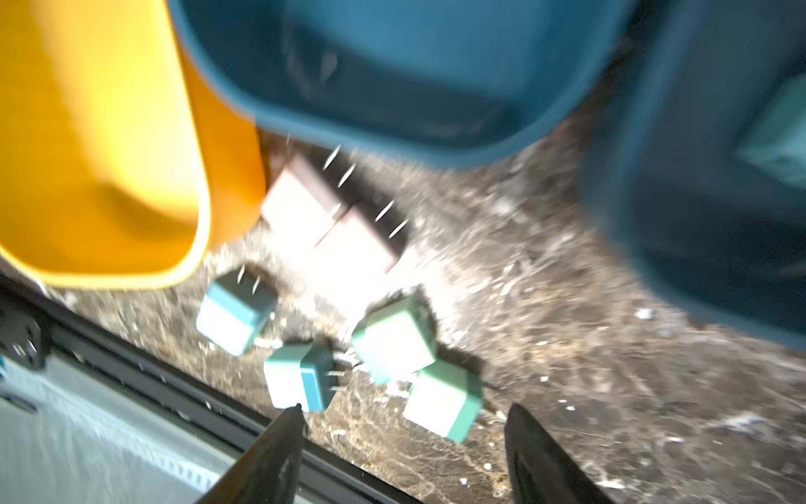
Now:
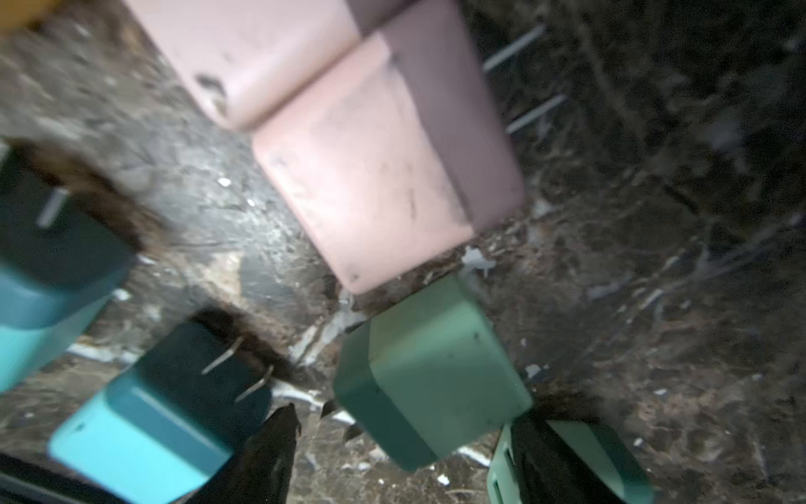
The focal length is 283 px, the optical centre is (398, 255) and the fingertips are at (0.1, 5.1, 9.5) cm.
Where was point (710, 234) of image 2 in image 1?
[522, 252]
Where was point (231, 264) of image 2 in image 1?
[310, 298]
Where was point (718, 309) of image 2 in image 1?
[551, 290]
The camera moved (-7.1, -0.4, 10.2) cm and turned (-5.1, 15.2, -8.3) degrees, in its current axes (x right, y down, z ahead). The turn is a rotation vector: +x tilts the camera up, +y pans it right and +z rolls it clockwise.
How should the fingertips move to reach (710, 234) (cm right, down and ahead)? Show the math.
Match in image 1: (522, 252)
Lens distortion: small
Corrected for the turn = (522, 252) rotated by (5.1, -15.2, 8.3) degrees = (441, 239)
Shift in x = 441 - 710 = -269 px
Pixels from centre = 441 - 398 = 43 px
Depth = (focal length * move right - pixels from centre * move ahead) / shift = (283 * (-7.1) - 43 * 10.2) / (-269) = (-2009.3 - 438.6) / (-269) = -2447.9 / (-269) = 9.1 cm
Right of the camera = (x - centre x) * depth / focal length = (710 - 398) * 9.1 / 283 = 10.0 cm
Down from the camera = (y - centre y) * depth / focal length = (234 - 255) * 9.1 / 283 = -0.7 cm
From the fingertips = (right, down, depth) - fingertips = (10.0, -0.7, 9.1) - (0.1, 5.1, 9.5) = (9.9, -5.8, -0.4) cm
Between the fingers? no
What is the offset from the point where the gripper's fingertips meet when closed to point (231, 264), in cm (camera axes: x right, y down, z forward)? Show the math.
Match in image 1: (310, 298)
Lens distortion: small
Corrected for the turn = (310, 298) rotated by (5.1, -15.2, 8.3) degrees = (215, 256)
Shift in x = 215 - 231 = -16 px
Pixels from centre = 215 - 398 = -183 px
Depth = (focal length * move right - pixels from centre * move ahead) / shift = (283 * (-7.1) - (-183) * 10.2) / (-16) = (-2009.3 - (-1866.6)) / (-16) = -142.7 / (-16) = 8.9 cm
Right of the camera = (x - centre x) * depth / focal length = (231 - 398) * 8.9 / 283 = -5.3 cm
Down from the camera = (y - centre y) * depth / focal length = (264 - 255) * 8.9 / 283 = 0.3 cm
From the fingertips = (right, down, depth) - fingertips = (-5.3, 0.3, 8.9) - (0.1, 5.1, 9.5) = (-5.4, -4.8, -0.6) cm
Between the fingers? no
